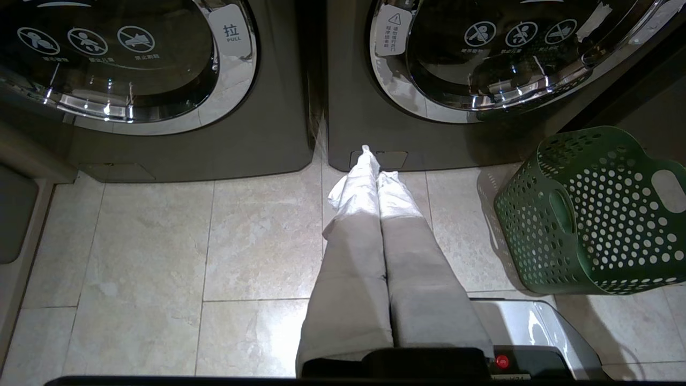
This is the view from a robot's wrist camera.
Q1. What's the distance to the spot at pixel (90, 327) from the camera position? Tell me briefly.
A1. From the viewpoint of this photo, the spot at pixel (90, 327) is 95.9 centimetres away.

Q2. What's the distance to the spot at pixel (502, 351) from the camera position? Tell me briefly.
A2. From the viewpoint of this photo, the spot at pixel (502, 351) is 72.4 centimetres away.

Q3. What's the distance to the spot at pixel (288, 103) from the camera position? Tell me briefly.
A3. From the viewpoint of this photo, the spot at pixel (288, 103) is 79.8 centimetres away.

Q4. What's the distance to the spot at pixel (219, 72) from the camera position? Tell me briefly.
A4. From the viewpoint of this photo, the spot at pixel (219, 72) is 65.5 centimetres away.

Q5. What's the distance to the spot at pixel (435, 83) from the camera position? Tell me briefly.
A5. From the viewpoint of this photo, the spot at pixel (435, 83) is 74.3 centimetres away.

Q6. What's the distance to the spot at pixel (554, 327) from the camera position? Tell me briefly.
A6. From the viewpoint of this photo, the spot at pixel (554, 327) is 75.0 centimetres away.

